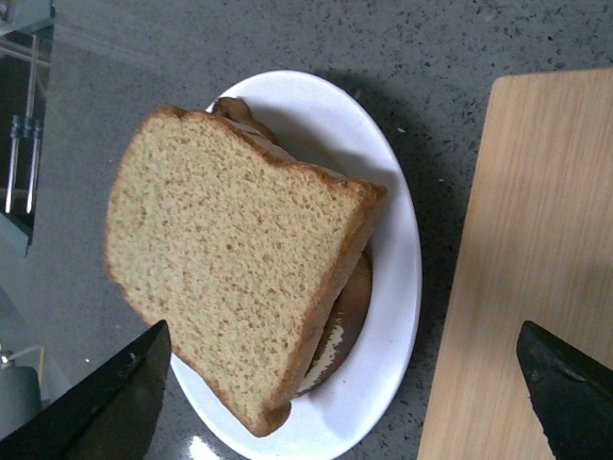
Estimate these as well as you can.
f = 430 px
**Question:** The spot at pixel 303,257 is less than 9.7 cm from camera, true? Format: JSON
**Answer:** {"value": false}

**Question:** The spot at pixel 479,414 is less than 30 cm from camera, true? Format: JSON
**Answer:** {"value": true}

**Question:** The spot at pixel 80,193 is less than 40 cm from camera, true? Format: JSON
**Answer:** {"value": false}

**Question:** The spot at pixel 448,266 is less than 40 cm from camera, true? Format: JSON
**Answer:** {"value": true}

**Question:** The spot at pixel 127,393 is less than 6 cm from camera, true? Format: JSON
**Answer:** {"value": false}

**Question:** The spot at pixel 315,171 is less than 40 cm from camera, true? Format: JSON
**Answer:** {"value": true}

